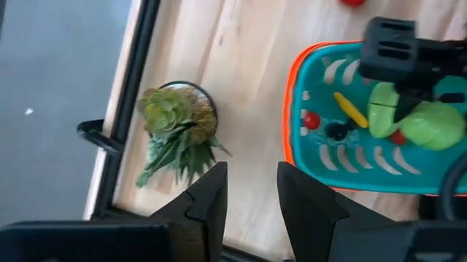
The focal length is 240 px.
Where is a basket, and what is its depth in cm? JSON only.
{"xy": [360, 163], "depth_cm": 33.8}
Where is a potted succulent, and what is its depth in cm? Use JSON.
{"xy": [176, 106], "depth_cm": 30.0}
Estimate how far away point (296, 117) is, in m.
0.273
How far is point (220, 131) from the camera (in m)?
0.374
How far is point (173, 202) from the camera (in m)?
0.067
